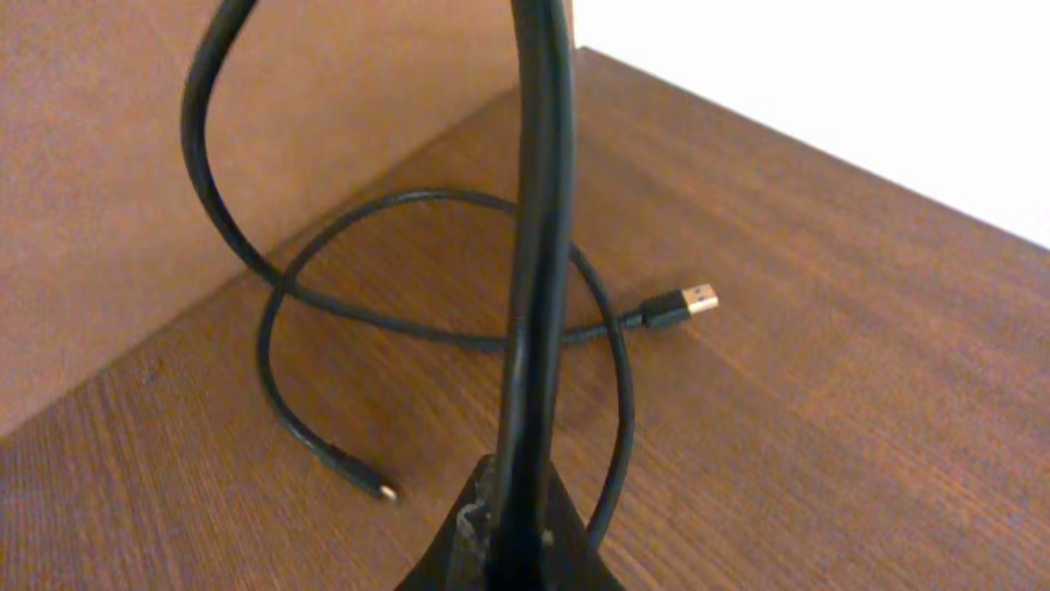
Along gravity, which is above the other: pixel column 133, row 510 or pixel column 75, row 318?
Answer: It's pixel column 75, row 318.
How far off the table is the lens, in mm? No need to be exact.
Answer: The camera is at 219 millimeters.
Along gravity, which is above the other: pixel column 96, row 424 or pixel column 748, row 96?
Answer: Pixel column 748, row 96 is higher.
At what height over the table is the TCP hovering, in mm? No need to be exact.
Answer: The drop is 123 millimeters.
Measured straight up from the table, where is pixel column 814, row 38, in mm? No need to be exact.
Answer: Its height is 64 millimeters.
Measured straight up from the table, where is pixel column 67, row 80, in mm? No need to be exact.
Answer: It's 120 millimeters up.
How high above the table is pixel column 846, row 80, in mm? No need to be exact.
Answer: Its height is 50 millimeters.
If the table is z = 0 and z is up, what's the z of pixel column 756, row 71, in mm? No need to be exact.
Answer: It's 37 millimeters up.
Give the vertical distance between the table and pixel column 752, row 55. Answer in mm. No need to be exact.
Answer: It's 45 millimeters up.
